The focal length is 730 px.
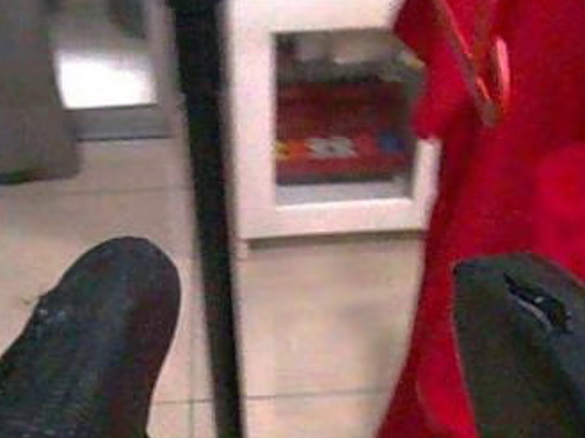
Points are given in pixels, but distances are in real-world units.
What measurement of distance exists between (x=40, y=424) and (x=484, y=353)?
52 mm

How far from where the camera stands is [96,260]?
0.287 feet

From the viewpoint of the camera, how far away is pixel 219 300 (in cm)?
54.9

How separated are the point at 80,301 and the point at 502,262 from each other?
0.164 feet

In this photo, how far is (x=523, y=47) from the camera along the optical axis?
1.612ft

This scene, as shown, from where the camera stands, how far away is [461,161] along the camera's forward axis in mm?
571

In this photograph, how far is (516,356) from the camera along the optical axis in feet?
0.262

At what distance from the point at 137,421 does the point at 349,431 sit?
962mm

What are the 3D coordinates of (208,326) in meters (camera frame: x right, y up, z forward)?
(-0.067, -0.086, 0.578)

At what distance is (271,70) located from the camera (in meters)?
1.045

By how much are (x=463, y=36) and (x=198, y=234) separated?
0.229m

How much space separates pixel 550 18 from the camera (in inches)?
18.72

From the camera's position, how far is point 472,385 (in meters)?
0.093

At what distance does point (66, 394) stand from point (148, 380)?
1.6cm

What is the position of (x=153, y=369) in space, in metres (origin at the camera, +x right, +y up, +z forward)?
(-0.016, -0.017, 0.083)

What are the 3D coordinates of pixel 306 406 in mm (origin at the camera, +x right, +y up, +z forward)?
(20, -265, 1026)

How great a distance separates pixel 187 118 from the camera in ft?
1.511

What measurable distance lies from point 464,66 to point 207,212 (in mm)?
201
